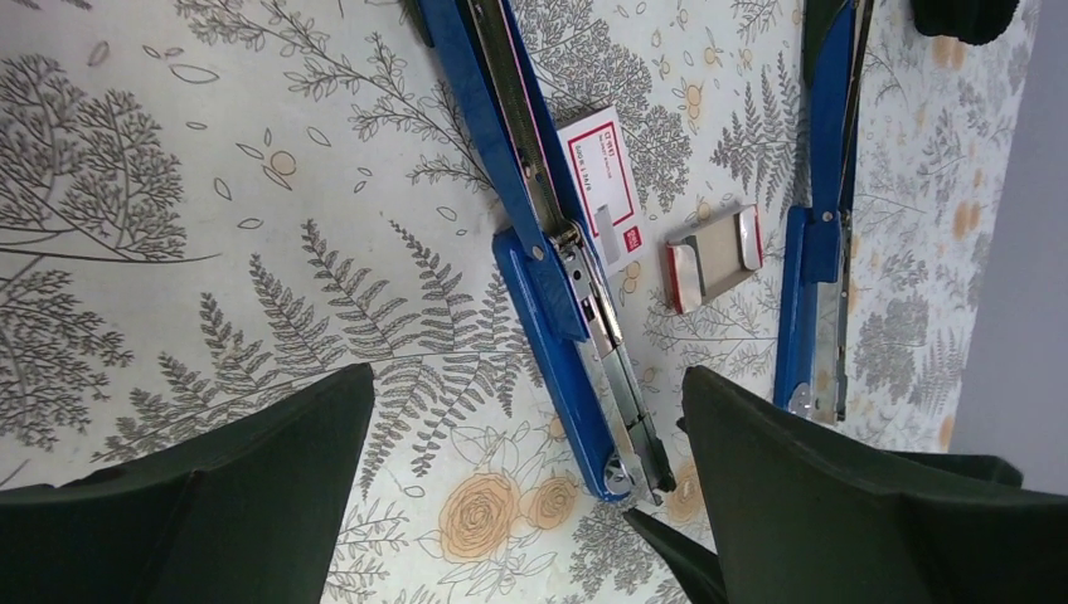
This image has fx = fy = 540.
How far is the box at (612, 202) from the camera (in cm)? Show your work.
Real size: about 6.7 cm
Edges: (585, 117), (631, 261)
Size in pixels = sqrt((631 - 585)^2 + (261 - 117)^2) = 151 px
Depth = focal length * real size / size in pixels = 540 * 6.7 / 151 = 24.0 cm
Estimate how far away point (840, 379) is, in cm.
34.3
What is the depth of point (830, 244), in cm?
33.0
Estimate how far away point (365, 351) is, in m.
0.192
